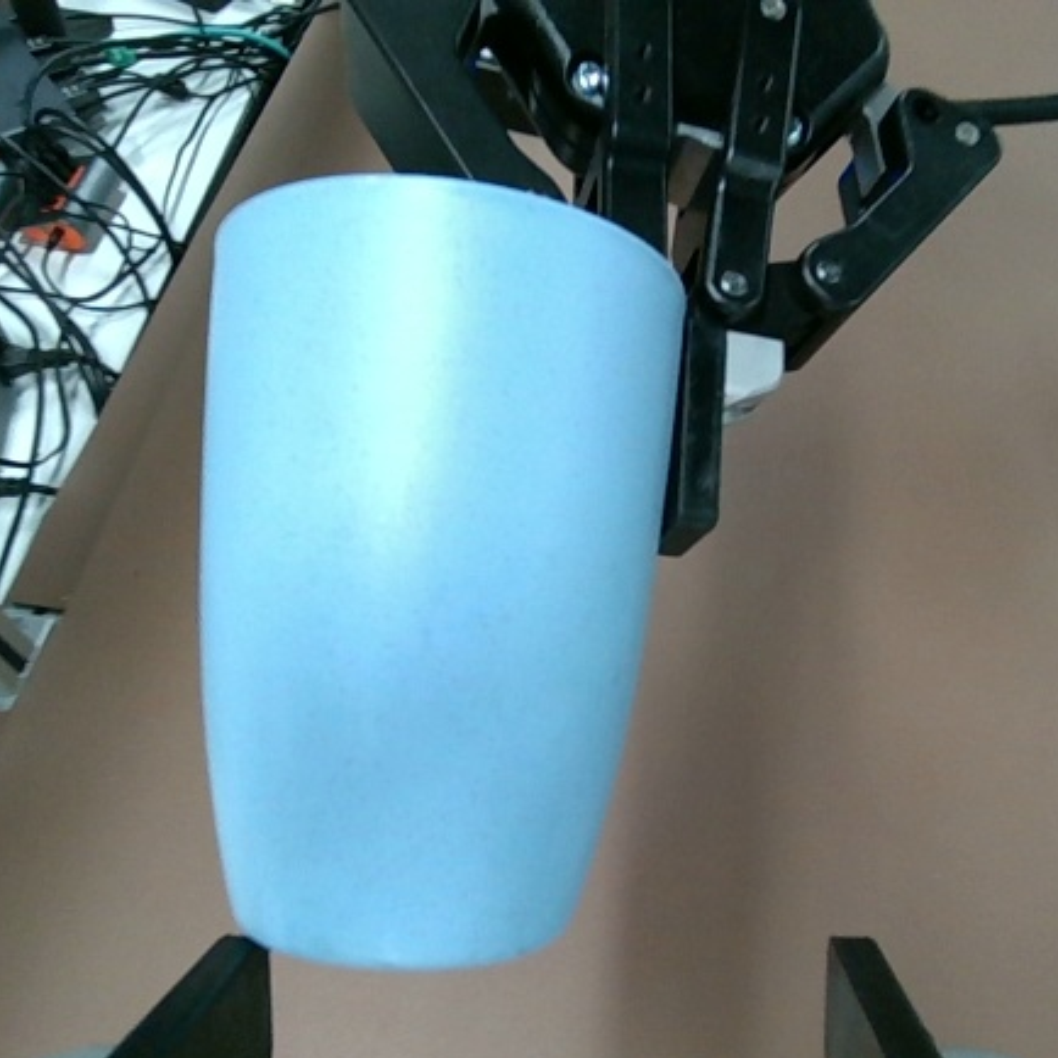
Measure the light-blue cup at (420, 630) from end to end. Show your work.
Actual size ≈ 11.6 cm
Opposite edges: (393, 965), (458, 181)
Size in the image = √((458 − 393)² + (965 − 181)²) = 787 px
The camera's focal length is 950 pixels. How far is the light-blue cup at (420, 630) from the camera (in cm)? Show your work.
Distance = focal length × actual size / size in the image = 950 × 11.6 / 787 = 14.0 cm
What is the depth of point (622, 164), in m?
0.189
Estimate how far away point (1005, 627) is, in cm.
70.3
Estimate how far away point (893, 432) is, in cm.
79.1
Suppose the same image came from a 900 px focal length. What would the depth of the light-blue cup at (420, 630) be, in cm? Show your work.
Distance = focal length × actual size / size in the image = 900 × 11.6 / 787 = 13.3 cm
